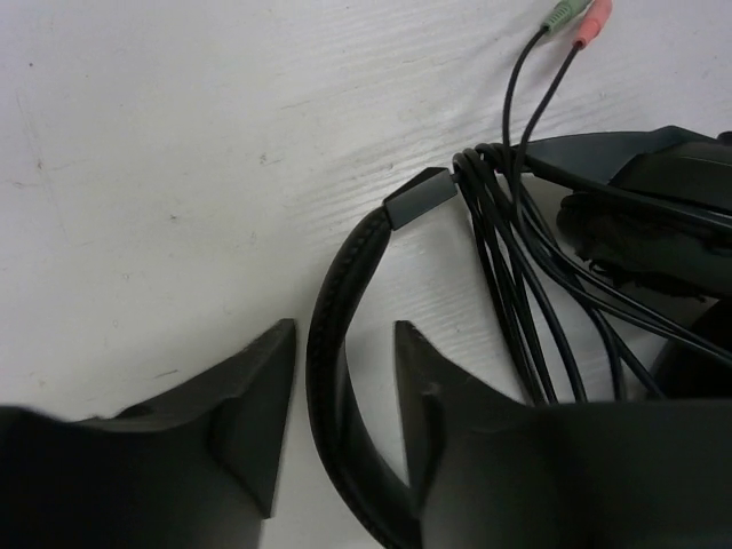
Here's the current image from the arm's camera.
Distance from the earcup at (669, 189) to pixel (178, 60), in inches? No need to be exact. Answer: Around 7 inches
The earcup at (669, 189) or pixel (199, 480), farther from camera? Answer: The earcup at (669, 189)
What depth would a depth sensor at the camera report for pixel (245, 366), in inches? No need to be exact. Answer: Around 4 inches
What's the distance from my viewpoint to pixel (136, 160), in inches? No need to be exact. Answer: Around 7 inches
